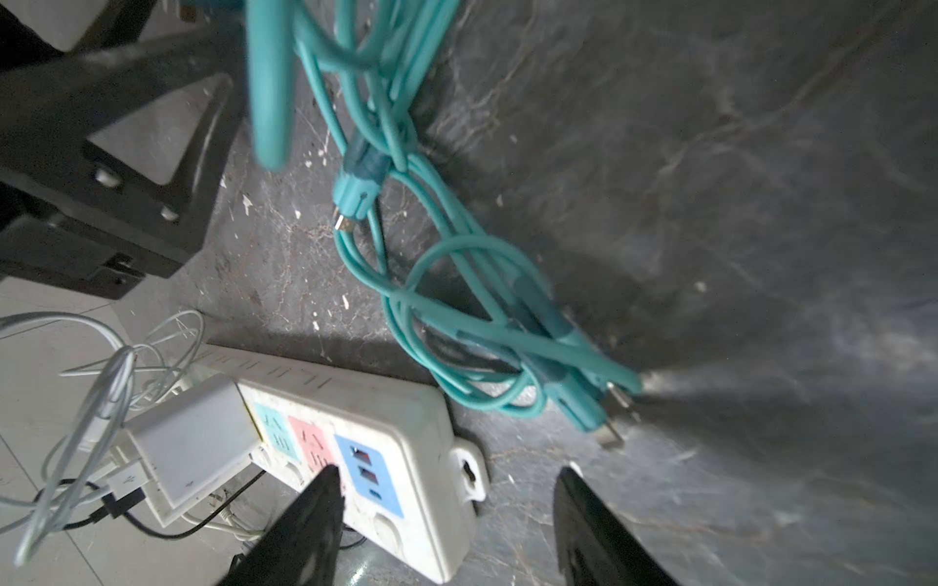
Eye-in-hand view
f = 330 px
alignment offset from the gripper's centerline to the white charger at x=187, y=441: Left 146 millimeters, then down 66 millimeters.
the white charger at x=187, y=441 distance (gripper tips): 175 millimeters.
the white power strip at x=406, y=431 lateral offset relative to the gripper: Left 15 millimeters.
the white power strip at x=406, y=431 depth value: 125 millimeters.
